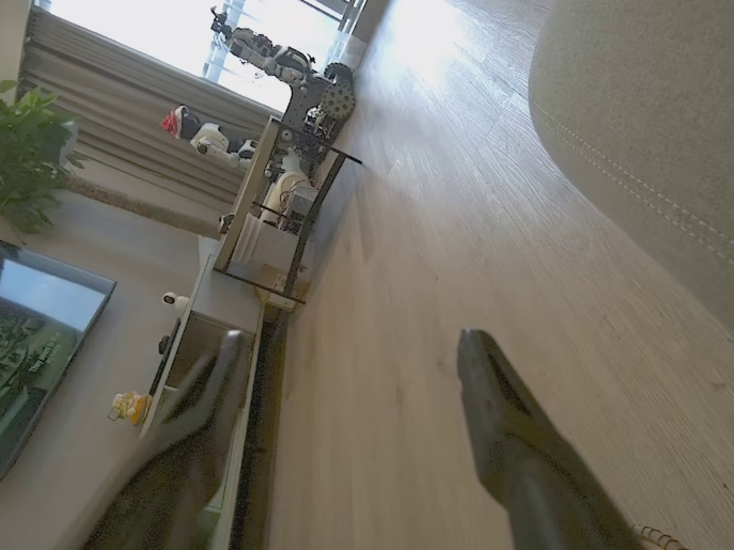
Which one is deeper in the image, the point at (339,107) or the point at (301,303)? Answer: the point at (339,107)
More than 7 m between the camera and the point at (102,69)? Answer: no
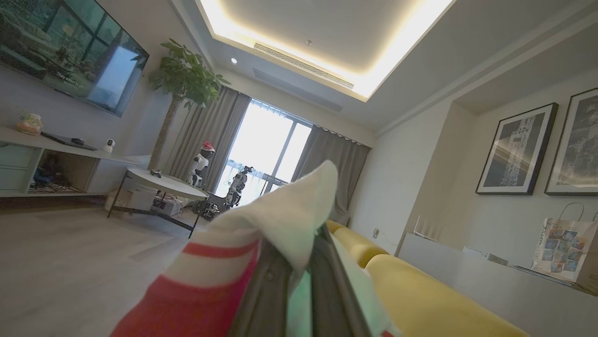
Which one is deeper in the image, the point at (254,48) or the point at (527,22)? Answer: the point at (254,48)
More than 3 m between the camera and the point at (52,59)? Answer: no
